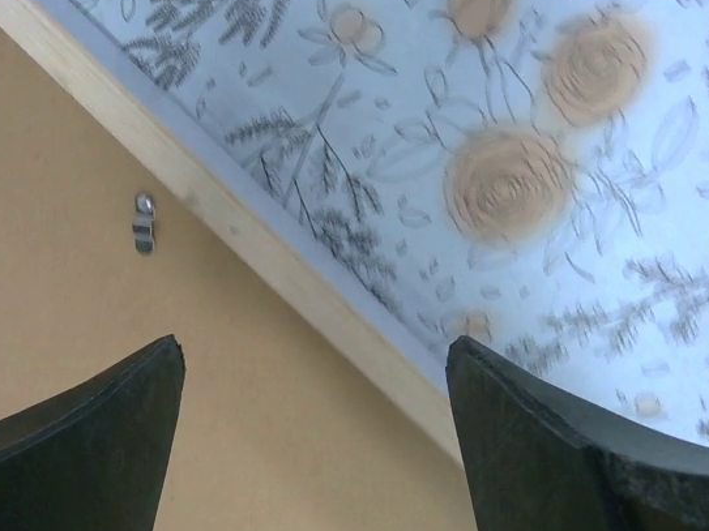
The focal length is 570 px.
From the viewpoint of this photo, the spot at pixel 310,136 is 19 cm away.
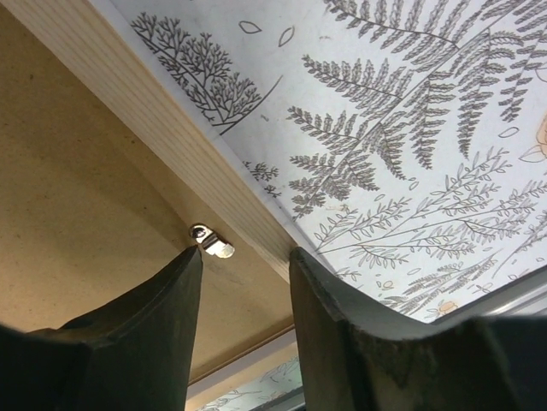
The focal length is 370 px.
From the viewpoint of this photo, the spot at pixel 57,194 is 12 cm away.
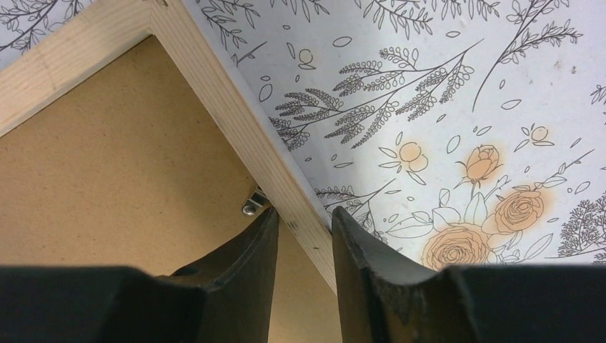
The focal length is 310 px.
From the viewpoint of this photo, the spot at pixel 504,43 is 13 cm away.
